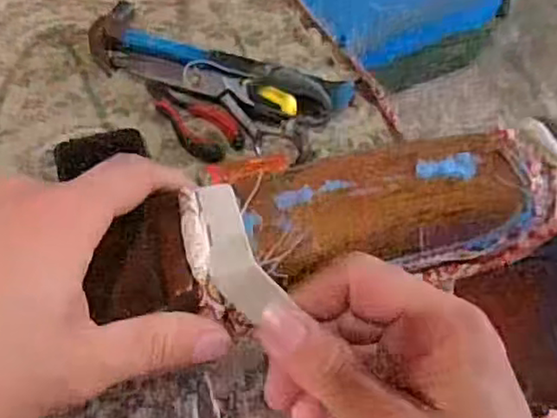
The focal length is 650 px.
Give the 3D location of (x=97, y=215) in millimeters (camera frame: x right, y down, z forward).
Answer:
(-58, 2, 202)

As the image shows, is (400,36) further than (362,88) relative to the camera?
Yes

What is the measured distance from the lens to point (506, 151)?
0.259 meters

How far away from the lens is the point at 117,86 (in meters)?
0.632

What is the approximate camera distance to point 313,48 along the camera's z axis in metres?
0.696

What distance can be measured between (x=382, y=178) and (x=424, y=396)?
8.1cm

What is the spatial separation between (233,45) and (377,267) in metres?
0.511

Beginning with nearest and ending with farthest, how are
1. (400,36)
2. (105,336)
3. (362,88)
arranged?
(105,336) → (362,88) → (400,36)

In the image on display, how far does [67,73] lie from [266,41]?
0.211m

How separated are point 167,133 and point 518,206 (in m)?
0.400

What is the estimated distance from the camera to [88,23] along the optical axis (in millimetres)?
696

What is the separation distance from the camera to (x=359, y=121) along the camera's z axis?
63.9cm

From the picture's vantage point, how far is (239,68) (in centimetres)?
60.2

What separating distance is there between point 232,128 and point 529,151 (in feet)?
1.217

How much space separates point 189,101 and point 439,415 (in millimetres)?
462

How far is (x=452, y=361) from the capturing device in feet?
0.690

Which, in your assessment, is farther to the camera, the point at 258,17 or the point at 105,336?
the point at 258,17

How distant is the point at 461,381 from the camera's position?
208mm

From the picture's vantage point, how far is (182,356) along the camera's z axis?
0.687 ft

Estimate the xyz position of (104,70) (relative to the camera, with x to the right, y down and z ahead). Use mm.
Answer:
(-178, -140, 644)

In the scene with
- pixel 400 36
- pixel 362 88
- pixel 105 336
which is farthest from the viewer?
pixel 400 36

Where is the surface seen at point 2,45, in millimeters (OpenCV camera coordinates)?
(-295, -174, 662)
